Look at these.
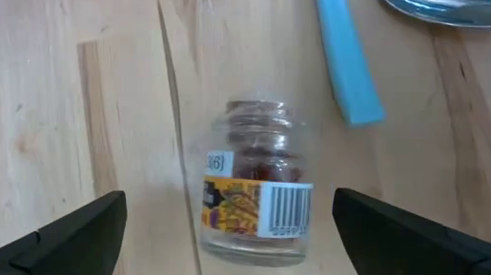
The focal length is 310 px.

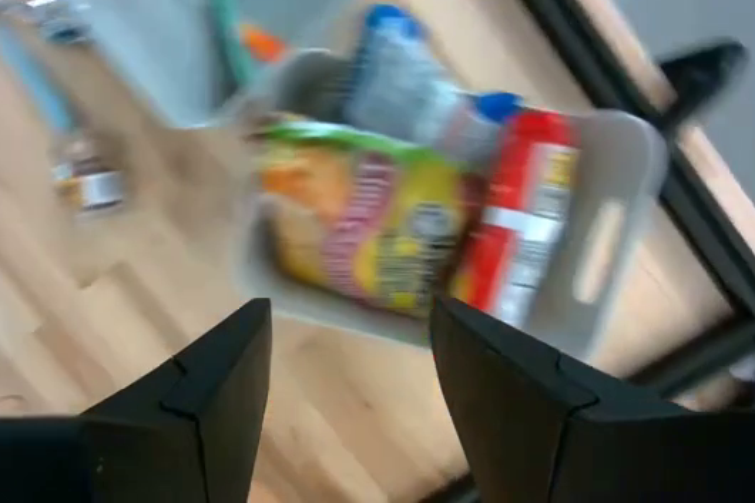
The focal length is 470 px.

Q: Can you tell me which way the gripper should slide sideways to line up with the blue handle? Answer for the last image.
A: left
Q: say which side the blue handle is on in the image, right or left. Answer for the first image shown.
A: right
